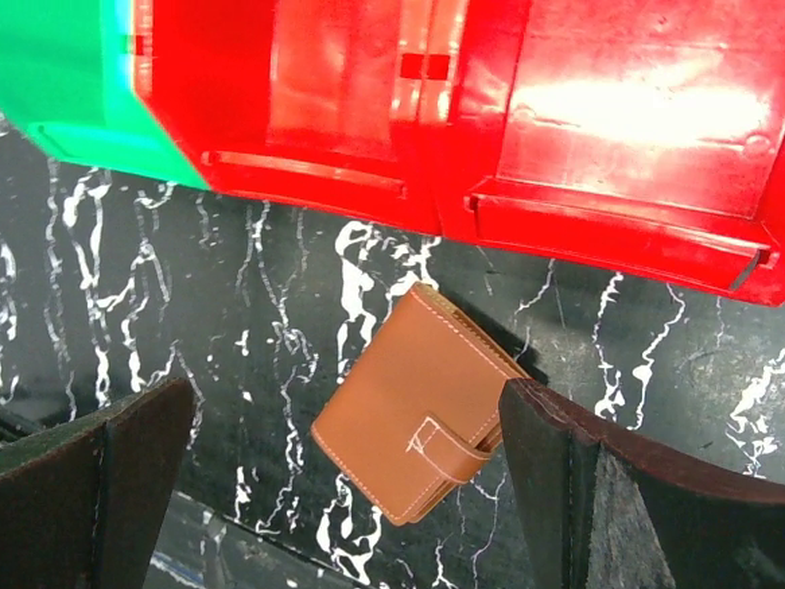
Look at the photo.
<question>After exchanging the two side halves of this picture, would the right half contain the part of the green plastic bin located at (51,61)?
A: yes
B: no</question>
<answer>A</answer>
<question>Suppose a sheet of paper hides the photo's left half. Would most of the green plastic bin located at (51,61) be hidden?
A: no
B: yes</question>
<answer>B</answer>
